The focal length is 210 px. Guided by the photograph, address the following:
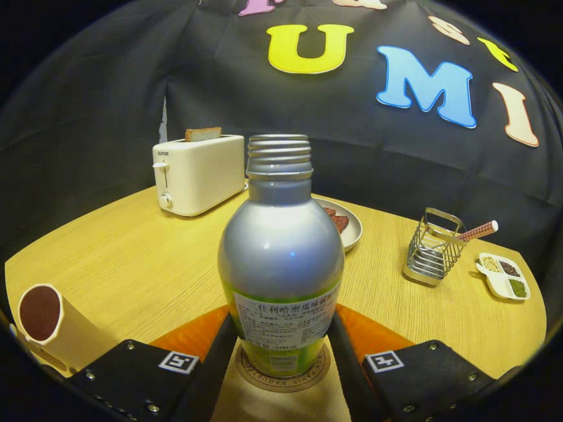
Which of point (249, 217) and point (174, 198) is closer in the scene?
point (249, 217)

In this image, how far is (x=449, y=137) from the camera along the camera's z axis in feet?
1.368

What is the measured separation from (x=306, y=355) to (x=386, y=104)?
0.644 meters

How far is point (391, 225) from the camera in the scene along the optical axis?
1.390 feet

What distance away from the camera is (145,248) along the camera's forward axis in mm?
314

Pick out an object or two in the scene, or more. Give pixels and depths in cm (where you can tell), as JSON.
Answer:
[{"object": "wire rack", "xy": [434, 248]}, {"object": "cream cup", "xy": [50, 323]}, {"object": "cream toaster", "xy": [199, 173], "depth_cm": 40.5}, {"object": "round cork coaster", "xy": [261, 378], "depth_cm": 12.4}, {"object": "small divided dish", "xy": [504, 275]}, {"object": "silver bottle", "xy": [280, 241], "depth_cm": 7.9}]

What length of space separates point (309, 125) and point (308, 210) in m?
0.599

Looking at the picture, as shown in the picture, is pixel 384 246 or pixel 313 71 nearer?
pixel 384 246

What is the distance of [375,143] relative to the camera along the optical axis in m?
0.533

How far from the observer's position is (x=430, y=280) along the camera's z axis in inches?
9.60

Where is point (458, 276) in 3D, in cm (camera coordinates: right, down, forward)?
(31.0, 12.5, 25.9)

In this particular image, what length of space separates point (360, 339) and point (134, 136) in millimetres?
1055

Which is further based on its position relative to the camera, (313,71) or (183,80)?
(183,80)

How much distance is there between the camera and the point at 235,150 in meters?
0.479

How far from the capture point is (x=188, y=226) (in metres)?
0.389

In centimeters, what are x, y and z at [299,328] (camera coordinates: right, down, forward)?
(0.8, 6.5, 8.8)

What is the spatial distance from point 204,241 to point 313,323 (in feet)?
0.964

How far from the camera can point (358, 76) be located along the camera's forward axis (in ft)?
1.543
